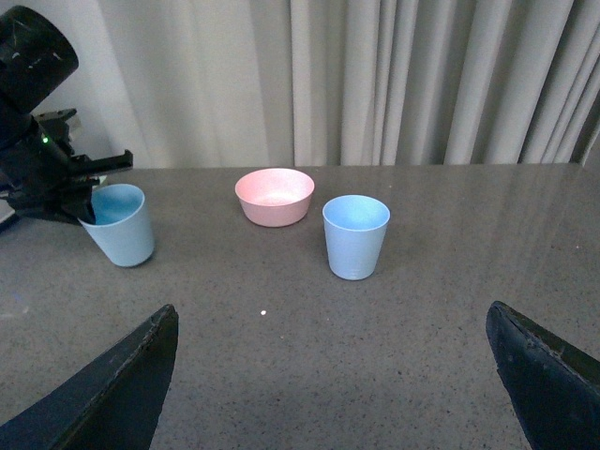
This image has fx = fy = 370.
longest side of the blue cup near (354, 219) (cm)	10.4
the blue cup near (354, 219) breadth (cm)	6.6
